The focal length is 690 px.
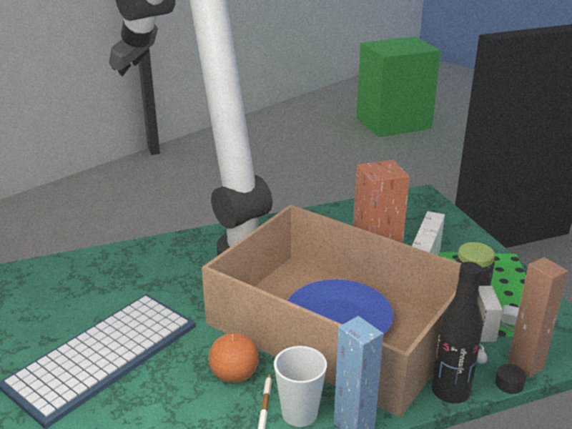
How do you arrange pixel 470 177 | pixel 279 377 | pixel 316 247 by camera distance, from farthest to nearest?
pixel 470 177
pixel 316 247
pixel 279 377

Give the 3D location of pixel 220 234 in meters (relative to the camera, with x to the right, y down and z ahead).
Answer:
(-0.140, 0.043, 1.466)

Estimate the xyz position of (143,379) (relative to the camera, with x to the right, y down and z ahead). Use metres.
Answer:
(-0.227, 0.262, 1.093)

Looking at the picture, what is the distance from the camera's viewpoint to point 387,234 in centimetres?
129.4

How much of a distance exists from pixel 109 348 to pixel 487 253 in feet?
2.185

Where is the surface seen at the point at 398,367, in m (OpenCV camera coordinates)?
(0.161, 0.218, 0.981)

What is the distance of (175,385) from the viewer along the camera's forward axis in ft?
3.546

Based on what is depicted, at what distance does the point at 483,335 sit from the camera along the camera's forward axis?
3.807ft

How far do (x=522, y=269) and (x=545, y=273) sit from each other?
1.173 feet

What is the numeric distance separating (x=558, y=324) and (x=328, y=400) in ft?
1.482

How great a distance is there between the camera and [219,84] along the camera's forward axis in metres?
1.217

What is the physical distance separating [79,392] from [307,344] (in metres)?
0.356

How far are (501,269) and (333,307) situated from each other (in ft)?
1.193

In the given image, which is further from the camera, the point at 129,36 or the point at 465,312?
the point at 129,36

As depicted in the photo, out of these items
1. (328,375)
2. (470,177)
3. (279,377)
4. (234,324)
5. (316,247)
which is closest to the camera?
(279,377)

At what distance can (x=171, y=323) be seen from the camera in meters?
1.190

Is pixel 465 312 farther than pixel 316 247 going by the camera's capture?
No

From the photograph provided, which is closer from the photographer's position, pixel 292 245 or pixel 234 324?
pixel 234 324

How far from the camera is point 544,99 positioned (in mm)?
2540

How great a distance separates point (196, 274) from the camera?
1341mm

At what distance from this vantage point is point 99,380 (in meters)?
1.069

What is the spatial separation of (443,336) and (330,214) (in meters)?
0.581

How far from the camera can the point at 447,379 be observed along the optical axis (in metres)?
1.029
